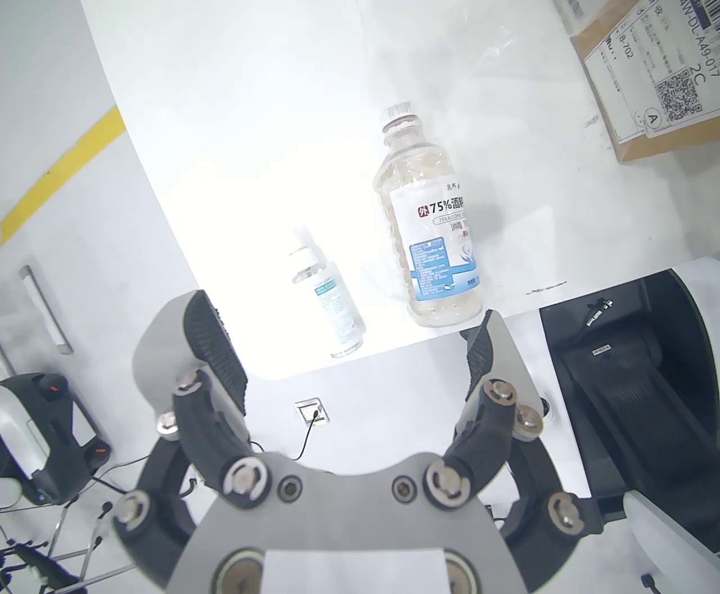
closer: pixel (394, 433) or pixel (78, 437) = pixel (394, 433)
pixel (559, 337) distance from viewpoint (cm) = 63.2
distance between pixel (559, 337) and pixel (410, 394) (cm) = 49.9
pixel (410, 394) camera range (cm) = 95.6
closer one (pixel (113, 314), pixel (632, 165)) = pixel (632, 165)
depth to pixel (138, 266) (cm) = 106.7
